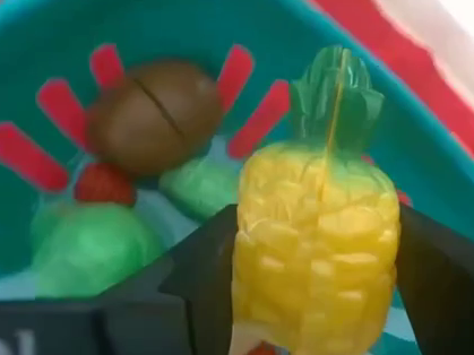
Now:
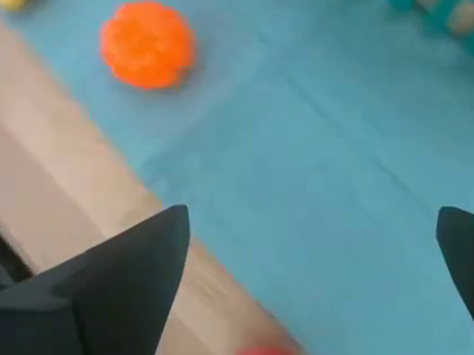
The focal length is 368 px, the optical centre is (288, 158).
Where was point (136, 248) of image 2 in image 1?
on the gripper
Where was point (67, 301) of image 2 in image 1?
on the gripper
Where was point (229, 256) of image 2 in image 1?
out of view
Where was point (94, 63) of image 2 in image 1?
out of view
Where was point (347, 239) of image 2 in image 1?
out of view
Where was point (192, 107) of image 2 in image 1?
out of view
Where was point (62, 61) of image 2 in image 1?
out of view
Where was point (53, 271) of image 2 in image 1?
on the gripper
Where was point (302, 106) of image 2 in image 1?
out of view
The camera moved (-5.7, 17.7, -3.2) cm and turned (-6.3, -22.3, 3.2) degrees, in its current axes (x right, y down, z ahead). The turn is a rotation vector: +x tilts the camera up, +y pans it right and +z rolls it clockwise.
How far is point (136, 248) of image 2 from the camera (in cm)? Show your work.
In image 1: it moves with the camera, so can't triangulate
Estimated depth: about 7.2 cm
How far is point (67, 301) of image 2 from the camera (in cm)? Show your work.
In image 1: it moves with the camera, so can't triangulate
Estimated depth: about 5.3 cm
